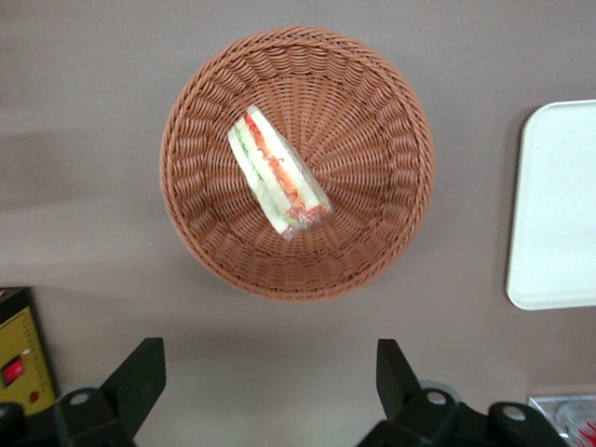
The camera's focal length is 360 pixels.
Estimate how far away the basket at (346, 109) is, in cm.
38.0
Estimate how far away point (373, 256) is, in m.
0.42
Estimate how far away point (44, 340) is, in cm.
50.3
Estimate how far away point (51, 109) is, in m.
0.42
